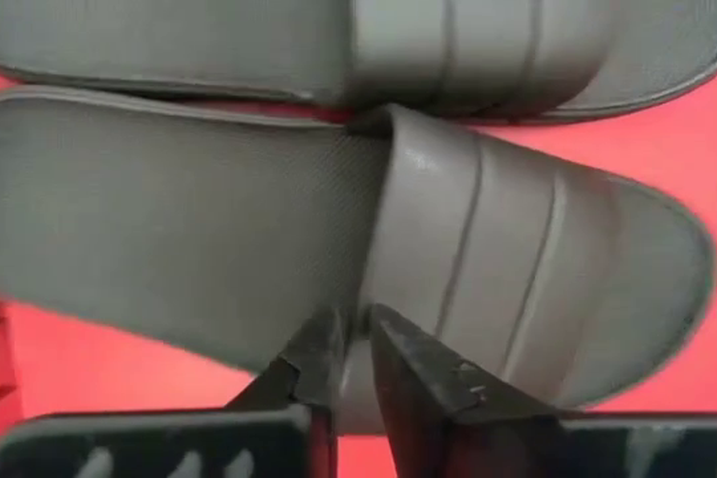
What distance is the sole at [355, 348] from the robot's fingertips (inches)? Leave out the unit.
0.4

